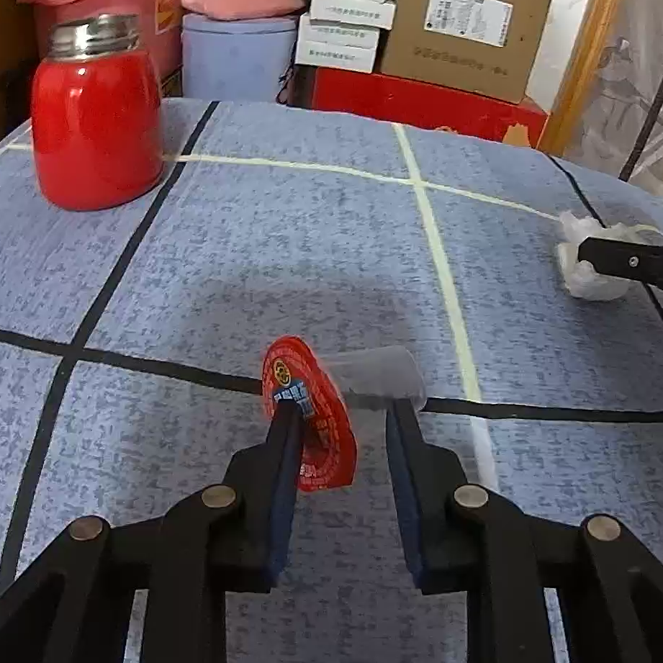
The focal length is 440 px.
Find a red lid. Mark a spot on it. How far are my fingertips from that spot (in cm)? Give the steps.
Where the fingertips would meet: pixel (346, 411), depth ≈ 13.1 cm
Red lid: pixel (313, 427), depth ≈ 11.6 cm
Ahead = object depth - fingertip depth = 11.6 - 13.1 = -1.5 cm
Right of the fingertips ≈ -0.9 cm
Down from the fingertips ≈ 0.1 cm
Total distance = √(ahead² + right² + down²) = √((-1.5)² + (-0.9)² + 0.1²) = 1.8 cm
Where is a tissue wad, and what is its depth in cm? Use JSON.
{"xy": [590, 283], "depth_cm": 21.8}
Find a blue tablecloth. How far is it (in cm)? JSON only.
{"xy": [281, 240], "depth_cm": 21.7}
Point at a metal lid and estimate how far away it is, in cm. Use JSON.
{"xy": [94, 37], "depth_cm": 17.4}
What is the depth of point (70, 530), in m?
0.06
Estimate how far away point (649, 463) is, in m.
0.15
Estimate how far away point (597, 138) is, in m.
1.09
